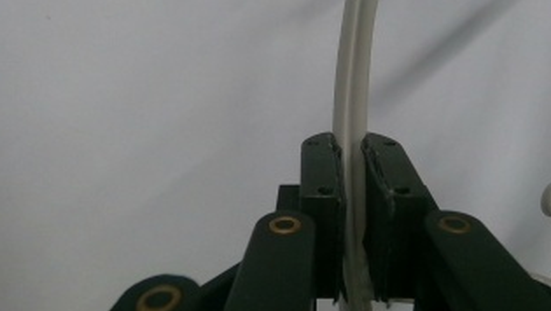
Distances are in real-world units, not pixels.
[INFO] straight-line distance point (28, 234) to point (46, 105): 59 millimeters
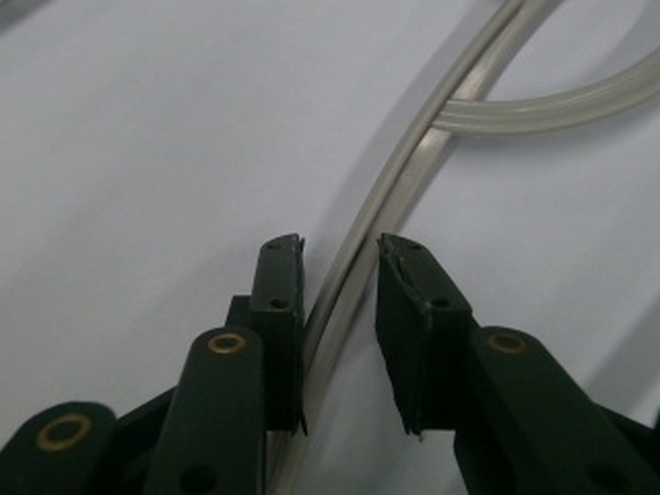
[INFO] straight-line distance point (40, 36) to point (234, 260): 97 millimeters
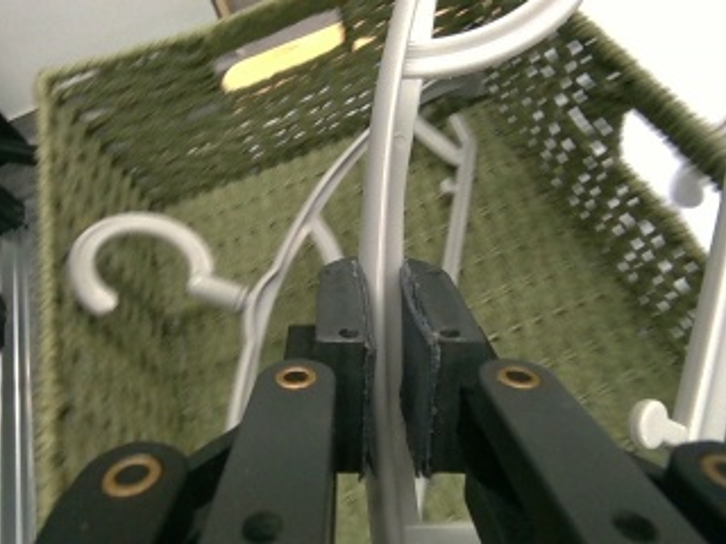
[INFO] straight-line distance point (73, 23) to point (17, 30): 121 millimeters
